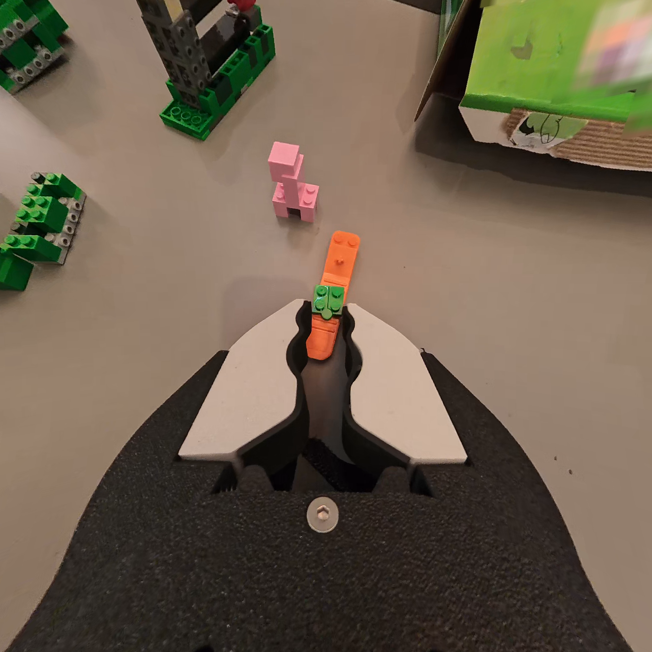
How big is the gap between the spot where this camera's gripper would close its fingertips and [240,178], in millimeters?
106

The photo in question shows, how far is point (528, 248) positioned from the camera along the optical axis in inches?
6.52

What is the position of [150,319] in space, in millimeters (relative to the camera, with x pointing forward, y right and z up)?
(148, -95, 3)

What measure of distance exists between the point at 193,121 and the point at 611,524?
1.042ft

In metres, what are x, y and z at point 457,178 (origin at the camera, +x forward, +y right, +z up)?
(0.179, 0.086, 0.096)

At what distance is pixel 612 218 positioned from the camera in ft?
0.568

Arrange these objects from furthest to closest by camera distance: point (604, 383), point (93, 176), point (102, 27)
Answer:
point (102, 27), point (93, 176), point (604, 383)

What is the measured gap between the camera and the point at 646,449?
13.5 cm

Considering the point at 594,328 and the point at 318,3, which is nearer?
the point at 594,328

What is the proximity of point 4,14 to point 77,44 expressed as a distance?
4.4 cm

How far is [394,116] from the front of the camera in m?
0.192

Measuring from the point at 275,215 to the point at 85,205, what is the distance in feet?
0.376

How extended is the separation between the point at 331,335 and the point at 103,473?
0.124 metres

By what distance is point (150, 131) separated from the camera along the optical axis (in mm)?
183

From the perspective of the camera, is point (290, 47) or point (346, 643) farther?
point (290, 47)

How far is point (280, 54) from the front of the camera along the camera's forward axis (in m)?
0.206

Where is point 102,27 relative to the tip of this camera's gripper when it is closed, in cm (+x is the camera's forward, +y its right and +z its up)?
(6.6, -17.1, 21.8)

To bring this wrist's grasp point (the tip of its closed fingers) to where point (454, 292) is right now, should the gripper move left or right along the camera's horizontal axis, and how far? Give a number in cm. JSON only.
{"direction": "right", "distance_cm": 7.4}

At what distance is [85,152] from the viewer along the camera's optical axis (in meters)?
0.177

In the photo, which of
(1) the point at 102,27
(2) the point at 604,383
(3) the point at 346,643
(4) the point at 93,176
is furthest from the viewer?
(1) the point at 102,27

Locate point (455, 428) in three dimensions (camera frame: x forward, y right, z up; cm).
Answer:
(6.9, 3.3, -2.6)

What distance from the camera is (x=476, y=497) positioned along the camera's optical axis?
0.183 ft

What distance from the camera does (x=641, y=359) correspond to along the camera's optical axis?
0.148 metres

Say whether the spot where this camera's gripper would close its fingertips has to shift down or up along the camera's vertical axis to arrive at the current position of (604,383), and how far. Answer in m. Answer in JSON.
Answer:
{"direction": "down", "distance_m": 0.040}

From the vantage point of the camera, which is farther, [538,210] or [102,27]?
[102,27]

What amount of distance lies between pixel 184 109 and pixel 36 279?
13.9cm

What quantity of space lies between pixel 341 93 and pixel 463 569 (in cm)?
25.8
